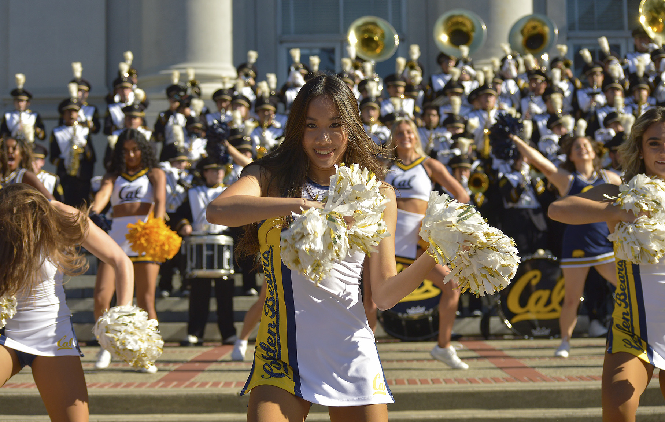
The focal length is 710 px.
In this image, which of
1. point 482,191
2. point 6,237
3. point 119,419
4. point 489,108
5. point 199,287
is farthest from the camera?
point 489,108

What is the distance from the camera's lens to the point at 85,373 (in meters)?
5.74

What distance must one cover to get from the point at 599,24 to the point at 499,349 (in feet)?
45.0

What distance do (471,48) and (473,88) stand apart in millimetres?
2228

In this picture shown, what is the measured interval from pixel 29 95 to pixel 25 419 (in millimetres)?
9012

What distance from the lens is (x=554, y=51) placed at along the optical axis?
16.0 m

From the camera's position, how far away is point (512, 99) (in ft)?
39.9

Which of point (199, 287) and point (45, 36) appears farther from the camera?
point (45, 36)

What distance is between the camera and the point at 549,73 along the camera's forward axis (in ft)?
41.7

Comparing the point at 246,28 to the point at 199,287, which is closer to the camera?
the point at 199,287

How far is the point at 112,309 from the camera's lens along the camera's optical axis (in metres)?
3.37

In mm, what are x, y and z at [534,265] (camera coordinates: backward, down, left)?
(-7339, 564, -2076)

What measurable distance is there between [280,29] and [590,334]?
11949mm

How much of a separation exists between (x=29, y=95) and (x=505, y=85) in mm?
8312

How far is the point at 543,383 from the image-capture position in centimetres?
499

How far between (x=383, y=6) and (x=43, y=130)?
899 cm

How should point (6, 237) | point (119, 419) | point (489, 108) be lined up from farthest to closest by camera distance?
point (489, 108) > point (119, 419) > point (6, 237)

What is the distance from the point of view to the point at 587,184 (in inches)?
252

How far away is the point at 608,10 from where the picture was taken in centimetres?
1814

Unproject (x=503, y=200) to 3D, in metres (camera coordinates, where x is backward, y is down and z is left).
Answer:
(-8.94, -0.13, -2.14)

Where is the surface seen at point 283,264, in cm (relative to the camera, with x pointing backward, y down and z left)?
(-249, 19, 17)

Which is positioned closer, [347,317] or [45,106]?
[347,317]

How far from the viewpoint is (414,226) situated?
620cm
